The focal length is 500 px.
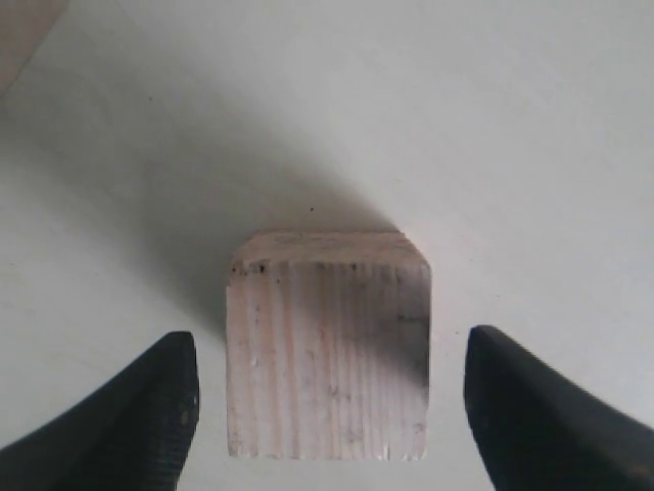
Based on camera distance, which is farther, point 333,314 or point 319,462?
point 319,462

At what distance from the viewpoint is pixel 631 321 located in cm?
16.9

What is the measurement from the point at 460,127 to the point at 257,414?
10.6cm

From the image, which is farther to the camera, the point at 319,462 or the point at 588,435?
the point at 319,462

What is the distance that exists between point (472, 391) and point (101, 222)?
12.8cm

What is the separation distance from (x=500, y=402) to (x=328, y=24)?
120 mm

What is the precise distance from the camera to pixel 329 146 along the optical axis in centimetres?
16.5

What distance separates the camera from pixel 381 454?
4.77 inches

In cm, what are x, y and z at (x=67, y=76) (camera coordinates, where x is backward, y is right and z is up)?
(-16.5, -8.3, 4.9)

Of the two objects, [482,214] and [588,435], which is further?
[482,214]

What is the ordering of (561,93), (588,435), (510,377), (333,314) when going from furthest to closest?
1. (561,93)
2. (333,314)
3. (510,377)
4. (588,435)

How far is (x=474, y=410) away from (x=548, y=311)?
7.0 centimetres

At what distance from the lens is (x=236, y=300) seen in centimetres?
11.7

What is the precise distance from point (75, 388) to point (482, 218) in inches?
5.99

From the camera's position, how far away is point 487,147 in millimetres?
163

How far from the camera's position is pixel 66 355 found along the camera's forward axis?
0.177 meters

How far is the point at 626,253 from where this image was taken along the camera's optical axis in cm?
16.6

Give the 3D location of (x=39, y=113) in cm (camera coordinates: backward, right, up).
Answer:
(-16.7, -9.4, 3.7)

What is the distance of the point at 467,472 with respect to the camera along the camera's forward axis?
177 mm

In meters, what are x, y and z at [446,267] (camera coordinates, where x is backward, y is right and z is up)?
(-0.169, 0.040, -0.014)

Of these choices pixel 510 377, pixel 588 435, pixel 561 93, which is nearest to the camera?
pixel 588 435

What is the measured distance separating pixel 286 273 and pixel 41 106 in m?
0.110

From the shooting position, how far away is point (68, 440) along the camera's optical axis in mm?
74
